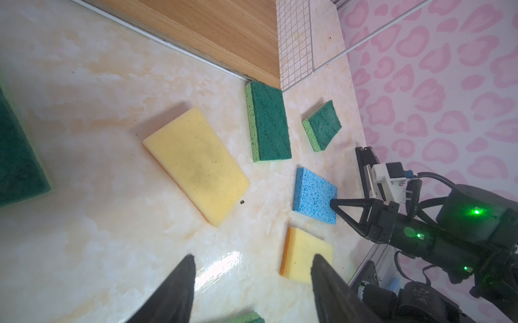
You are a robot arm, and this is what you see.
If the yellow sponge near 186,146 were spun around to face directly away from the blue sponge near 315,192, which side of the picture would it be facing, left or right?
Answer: Left.
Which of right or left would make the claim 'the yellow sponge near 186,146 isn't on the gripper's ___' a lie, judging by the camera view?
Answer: Left.
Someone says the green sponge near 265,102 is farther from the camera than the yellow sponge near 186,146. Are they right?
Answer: Yes.
